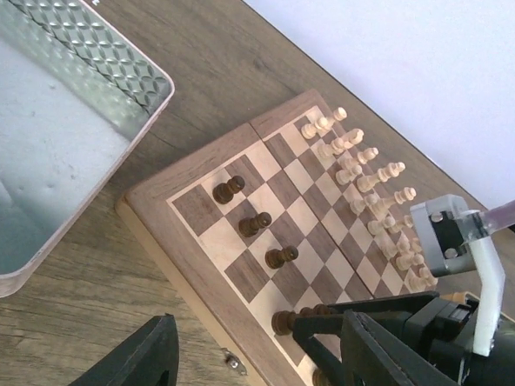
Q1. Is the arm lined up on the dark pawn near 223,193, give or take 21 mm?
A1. Nope

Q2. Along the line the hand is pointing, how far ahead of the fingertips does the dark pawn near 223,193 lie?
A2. 166 mm forward.

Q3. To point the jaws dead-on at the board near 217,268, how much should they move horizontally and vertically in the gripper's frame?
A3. It's 30 mm left and 68 mm down in the gripper's frame.

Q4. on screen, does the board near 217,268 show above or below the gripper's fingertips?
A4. In the image, the board near 217,268 is above the gripper's fingertips.

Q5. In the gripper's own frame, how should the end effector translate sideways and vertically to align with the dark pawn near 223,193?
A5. It's 27 mm left and 25 mm down.

